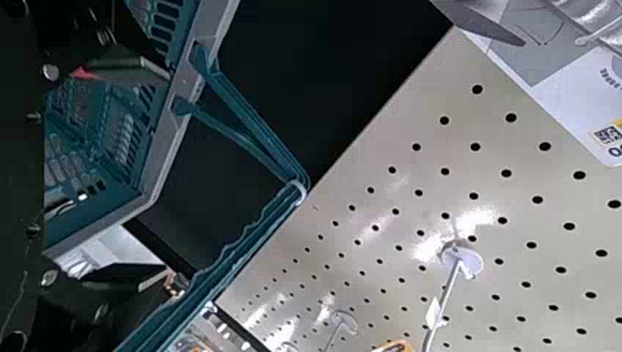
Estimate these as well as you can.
I'm trying to figure out if point <129, 115> or point <577, 156> is closer to the camera. Which?
(A) point <577, 156>
(B) point <129, 115>
A
Find the real distance, not the image one, between point <106, 135> and point <577, 156>.
(A) 38 cm
(B) 77 cm
(C) 54 cm
(D) 110 cm
A
How far away does point <489, 18> sit from the point where this was shot?
(A) 36 cm
(B) 22 cm
(C) 14 cm
C
If I'm looking through this camera, how far away is point <106, 135>?
(A) 30 cm
(B) 64 cm
A
In this picture, how far from the camera is point <415, 97>?
(A) 23 cm
(B) 45 cm
A
How far from the camera would you say point <503, 283> is?
(A) 27 cm
(B) 14 cm
A
